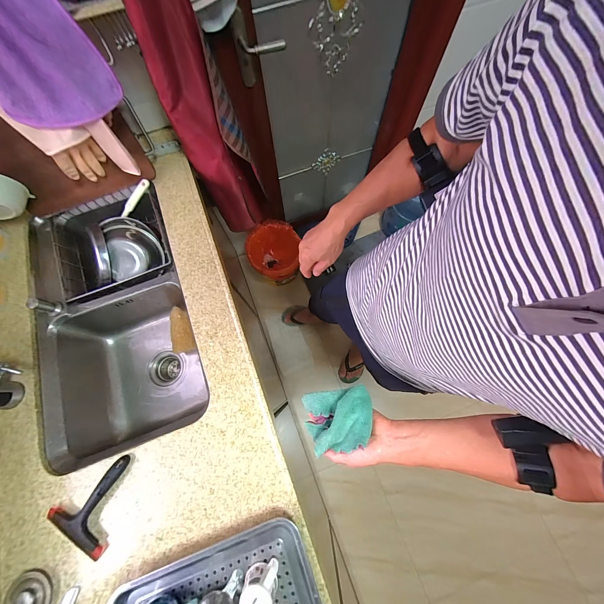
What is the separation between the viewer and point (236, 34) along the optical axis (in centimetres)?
64.0

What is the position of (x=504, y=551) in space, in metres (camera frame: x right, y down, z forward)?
(0.885, 1.090, 1.146)

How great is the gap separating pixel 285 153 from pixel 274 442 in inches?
46.73

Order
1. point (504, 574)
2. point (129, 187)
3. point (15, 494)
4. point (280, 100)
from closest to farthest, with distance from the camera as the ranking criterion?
point (15, 494)
point (129, 187)
point (280, 100)
point (504, 574)

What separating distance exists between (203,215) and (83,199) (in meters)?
0.361

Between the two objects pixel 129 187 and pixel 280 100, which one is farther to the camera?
pixel 280 100

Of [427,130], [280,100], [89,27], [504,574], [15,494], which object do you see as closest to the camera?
[427,130]

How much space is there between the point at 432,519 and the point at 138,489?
1.283 metres

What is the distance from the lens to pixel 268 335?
4.515 feet

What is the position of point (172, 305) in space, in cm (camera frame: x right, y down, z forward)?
(-41.7, 1.2, 84.5)

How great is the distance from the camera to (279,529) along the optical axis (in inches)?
19.49

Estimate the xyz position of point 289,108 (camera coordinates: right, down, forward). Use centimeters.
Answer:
(-4.6, -73.7, 99.9)

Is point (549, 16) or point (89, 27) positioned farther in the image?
point (89, 27)

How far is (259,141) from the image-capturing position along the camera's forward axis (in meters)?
1.074

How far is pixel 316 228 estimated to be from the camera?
19.40 inches

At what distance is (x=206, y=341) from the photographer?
631mm

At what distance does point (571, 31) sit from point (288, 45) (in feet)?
2.790

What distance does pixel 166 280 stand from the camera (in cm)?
72.1

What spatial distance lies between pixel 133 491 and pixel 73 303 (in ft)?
1.654

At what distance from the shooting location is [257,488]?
1.778 ft

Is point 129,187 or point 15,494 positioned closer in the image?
point 15,494

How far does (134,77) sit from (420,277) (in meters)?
0.810

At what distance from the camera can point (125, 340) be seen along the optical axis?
84.9 cm
